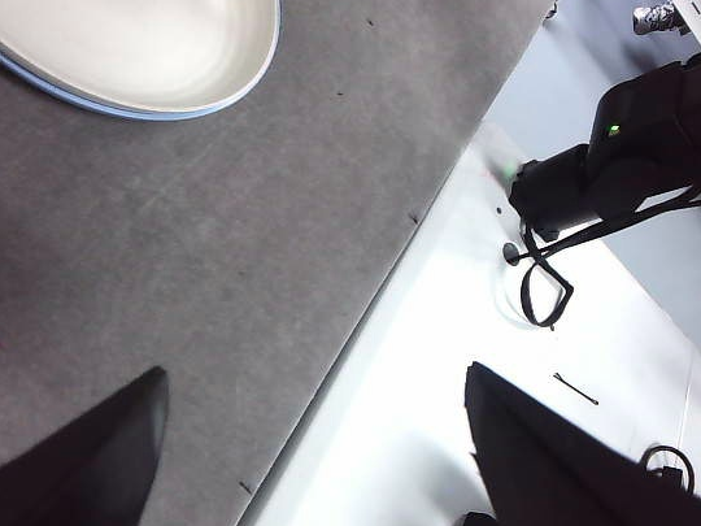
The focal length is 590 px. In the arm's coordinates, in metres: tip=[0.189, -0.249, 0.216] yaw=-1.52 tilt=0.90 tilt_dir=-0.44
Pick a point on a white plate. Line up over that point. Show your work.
White plate: at (148, 24)
Going straight down, the gripper lands at: (110, 445)
Offset right in the image ≈ -0.012 m, ignoring height (the point only appears right of the landing spot because of the viewpoint)
Offset up in the image ≈ 0.235 m
Image right, in the arm's axes = (cos(yaw), sin(yaw)) = (cos(-1.52), sin(-1.52)) = (0.051, -0.999)
Image up, in the arm's axes = (-sin(yaw), cos(yaw)) = (0.999, 0.051)
Move = offset right × image right + offset up × image up = -0.012 × (0.051, -0.999) + 0.235 × (0.999, 0.051) = (0.234, 0.024) m
Target = tip + move = (0.189, -0.249) + (0.234, 0.024) = (0.423, -0.225) m
Length of the move = √(0.234² + 0.024²) = 0.235 m
Lined up before moving (within 0.02 m)? 0.235 ≥ 0.02, so no
